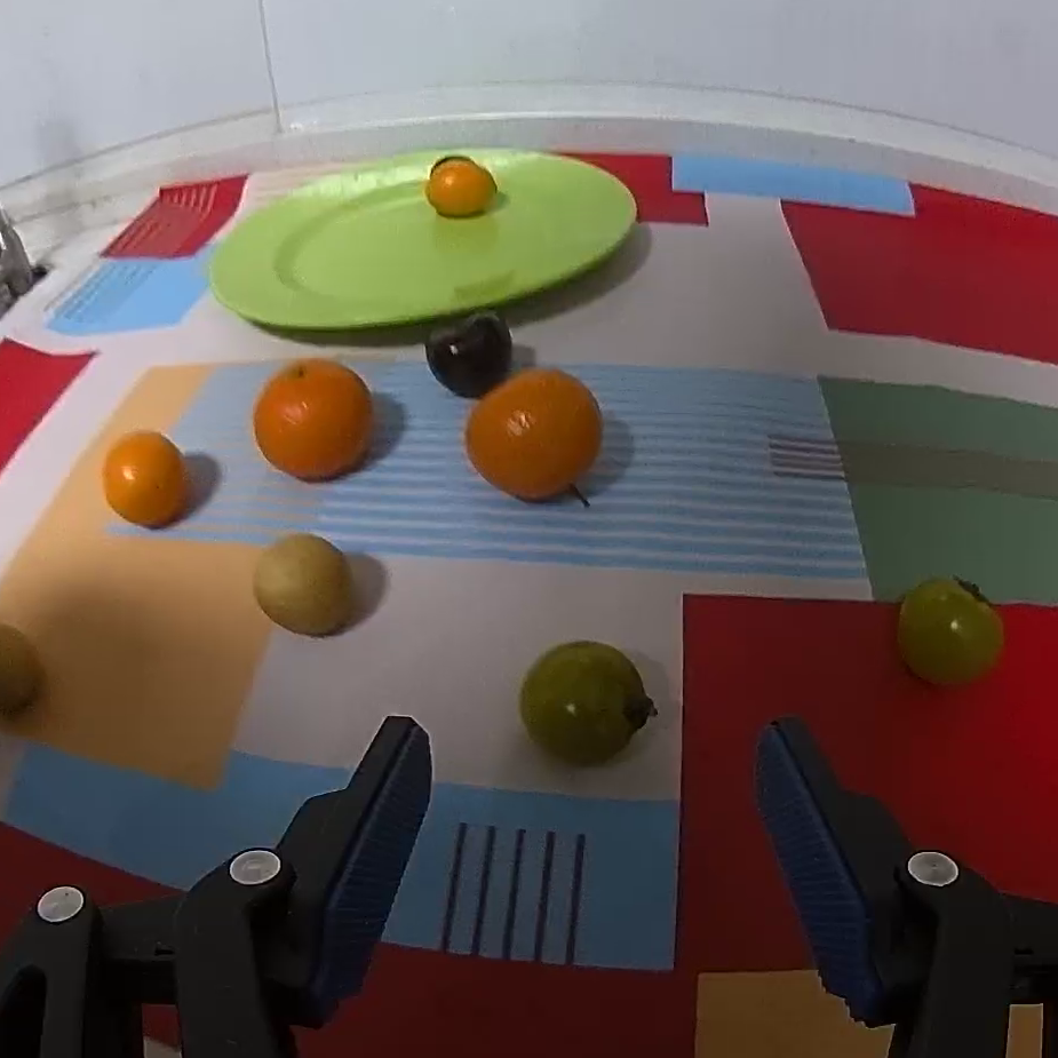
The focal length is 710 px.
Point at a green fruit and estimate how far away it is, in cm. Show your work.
Pixel: (585, 701)
Endpoints: (542, 747), (624, 654)
Apparent size = √((624 - 542)² + (747 - 654)²) = 124 px
Physical size ≈ 2.7 cm
Depth = focal length × physical size / apparent size = 710 × 2.7 / 124 = 15.5 cm
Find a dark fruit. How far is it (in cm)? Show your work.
Pixel: (470, 355)
Endpoints: (433, 375), (511, 340)
Apparent size = √((511 - 433)² + (375 - 340)²) = 85 px
Physical size ≈ 3.0 cm
Depth = focal length × physical size / apparent size = 710 × 3.0 / 85 = 25.1 cm
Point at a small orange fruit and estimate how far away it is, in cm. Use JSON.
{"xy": [311, 418], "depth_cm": 20.2}
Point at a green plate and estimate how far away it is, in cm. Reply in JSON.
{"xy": [356, 247], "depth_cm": 33.2}
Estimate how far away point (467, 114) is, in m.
0.39
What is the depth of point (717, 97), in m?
0.38
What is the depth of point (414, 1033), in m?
0.12
